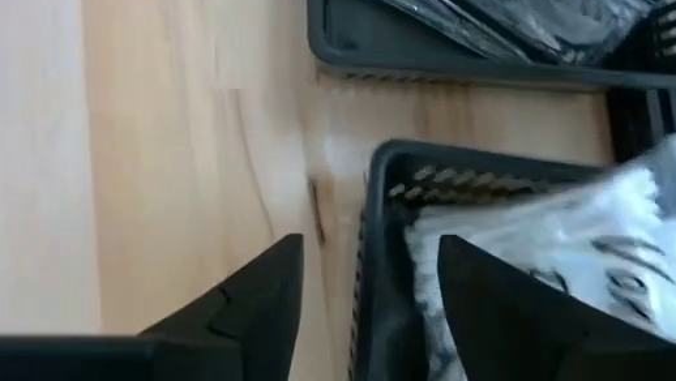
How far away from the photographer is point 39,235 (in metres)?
0.142

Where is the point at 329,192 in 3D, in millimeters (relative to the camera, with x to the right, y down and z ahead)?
(-3, 1, 167)

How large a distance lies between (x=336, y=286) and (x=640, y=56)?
15.7cm

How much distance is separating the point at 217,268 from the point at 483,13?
148 mm

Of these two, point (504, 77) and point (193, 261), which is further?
point (193, 261)

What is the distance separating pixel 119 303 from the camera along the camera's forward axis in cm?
14.6

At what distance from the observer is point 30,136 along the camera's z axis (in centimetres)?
14.3

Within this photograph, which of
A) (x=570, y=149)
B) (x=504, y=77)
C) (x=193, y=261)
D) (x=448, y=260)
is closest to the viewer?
(x=448, y=260)

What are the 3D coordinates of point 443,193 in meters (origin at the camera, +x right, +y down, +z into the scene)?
(0.036, 0.001, 0.146)

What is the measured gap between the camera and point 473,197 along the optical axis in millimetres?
149

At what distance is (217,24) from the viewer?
0.160 metres

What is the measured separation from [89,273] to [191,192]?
4.4cm

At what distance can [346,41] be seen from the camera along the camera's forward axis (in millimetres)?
170

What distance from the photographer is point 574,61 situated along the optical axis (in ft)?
0.590

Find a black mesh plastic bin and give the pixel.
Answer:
(385, 268)

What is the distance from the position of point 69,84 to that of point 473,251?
145 mm

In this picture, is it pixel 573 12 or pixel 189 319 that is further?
pixel 573 12

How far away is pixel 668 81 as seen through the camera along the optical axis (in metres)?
0.144
